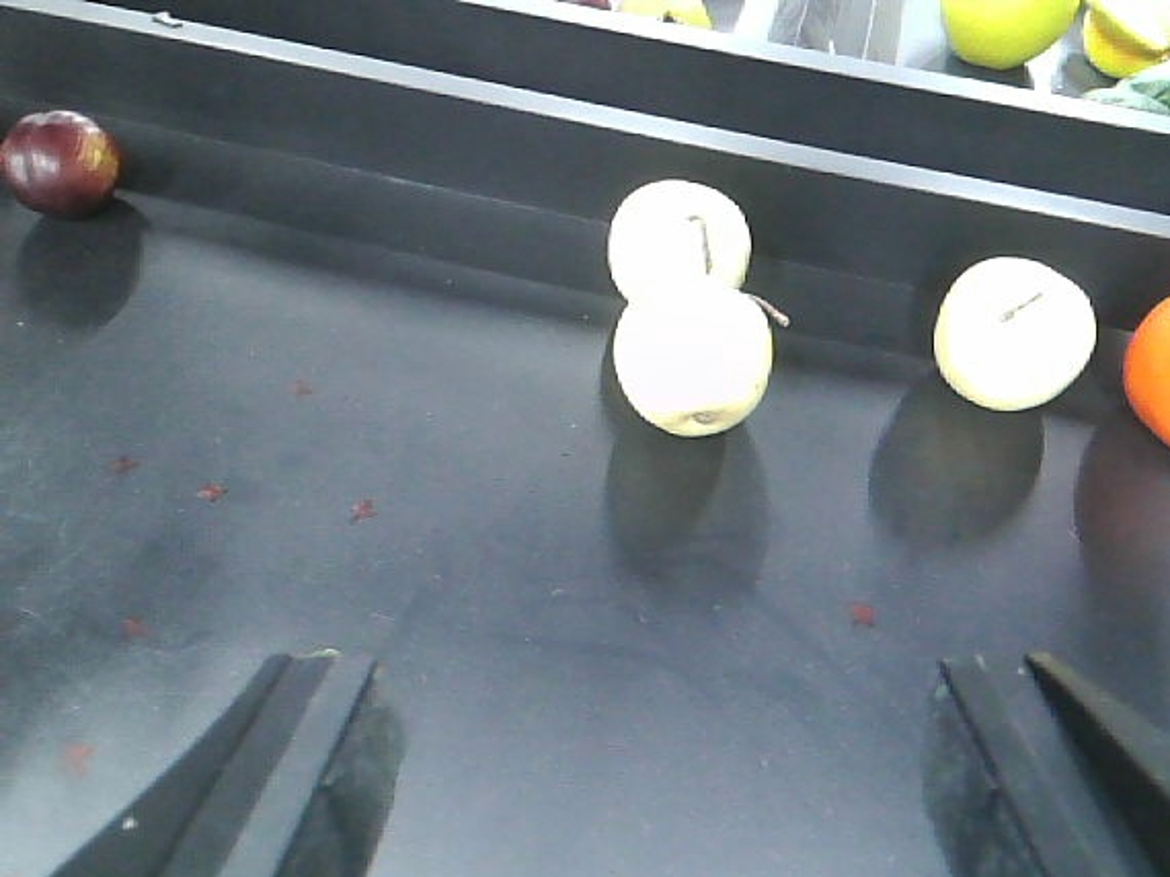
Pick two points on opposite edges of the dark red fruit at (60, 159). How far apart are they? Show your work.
True size ≈ 6.0 cm
Opposite edges: (60, 111), (60, 216)
Size in pixels = 216 − 111 = 105 px
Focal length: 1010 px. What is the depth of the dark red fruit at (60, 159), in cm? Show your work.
Depth = focal length × true size ÷ size in pixels = 1010 × 6.0 ÷ 105 = 57.7 cm
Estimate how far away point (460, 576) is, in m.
0.475
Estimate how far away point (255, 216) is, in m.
0.643
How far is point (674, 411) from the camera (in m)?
0.511
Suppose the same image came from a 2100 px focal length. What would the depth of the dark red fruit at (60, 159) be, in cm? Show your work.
Depth = focal length × true size ÷ size in pixels = 2100 × 6.0 ÷ 105 = 120.0 cm
